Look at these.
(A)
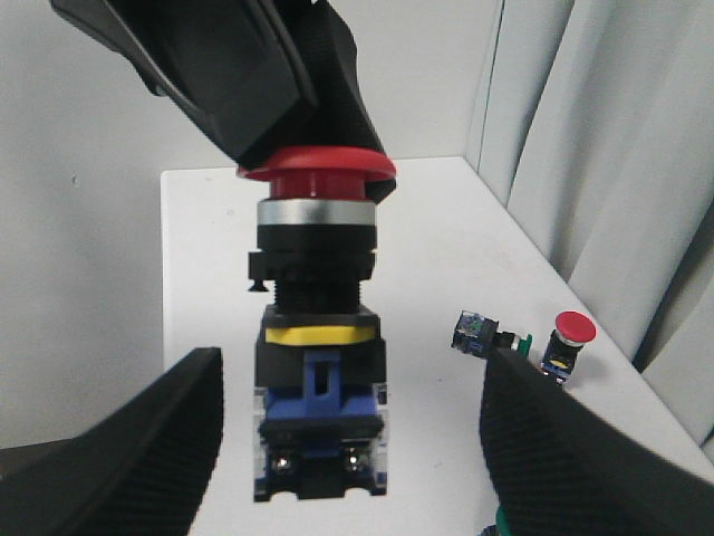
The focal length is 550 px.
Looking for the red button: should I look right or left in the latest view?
right
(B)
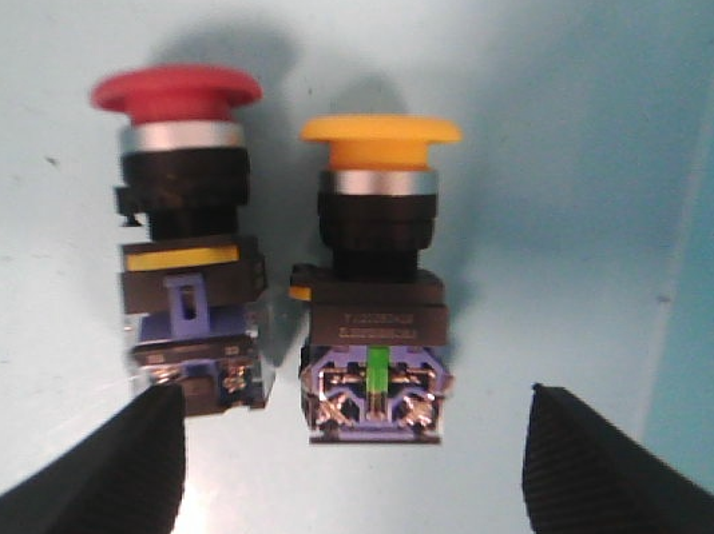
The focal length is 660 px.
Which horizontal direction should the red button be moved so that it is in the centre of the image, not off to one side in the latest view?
right
